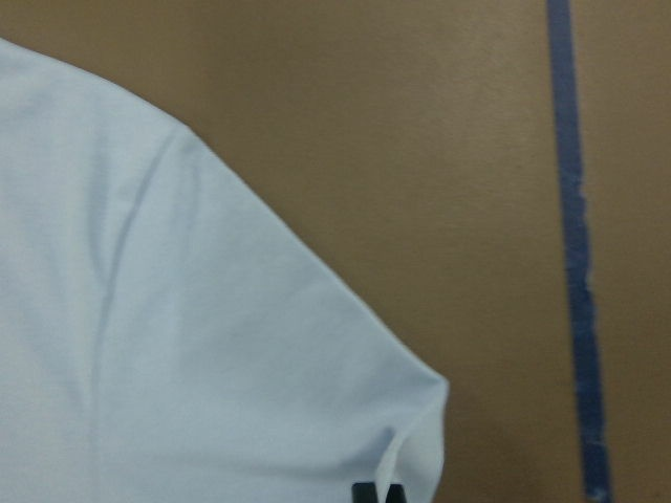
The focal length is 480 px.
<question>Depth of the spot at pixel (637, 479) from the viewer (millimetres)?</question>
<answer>180 millimetres</answer>
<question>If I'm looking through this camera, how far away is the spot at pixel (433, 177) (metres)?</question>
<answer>0.210 metres</answer>
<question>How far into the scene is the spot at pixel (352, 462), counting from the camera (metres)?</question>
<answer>0.194 metres</answer>
